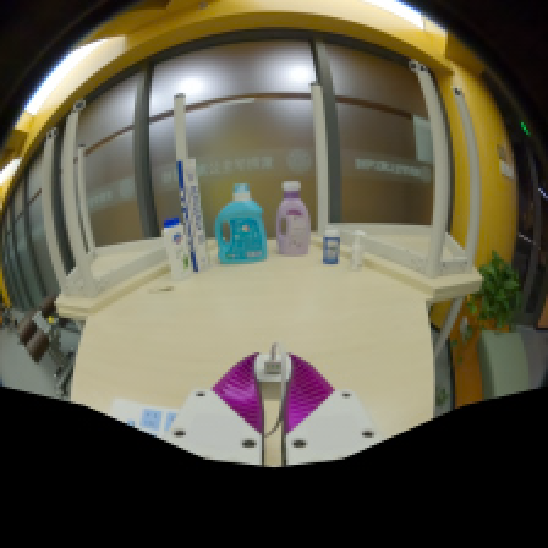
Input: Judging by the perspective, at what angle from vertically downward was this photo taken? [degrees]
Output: about 64 degrees
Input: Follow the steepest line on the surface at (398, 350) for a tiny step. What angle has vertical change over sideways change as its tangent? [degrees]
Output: about 0 degrees
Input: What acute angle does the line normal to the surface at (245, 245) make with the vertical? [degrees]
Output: about 89 degrees
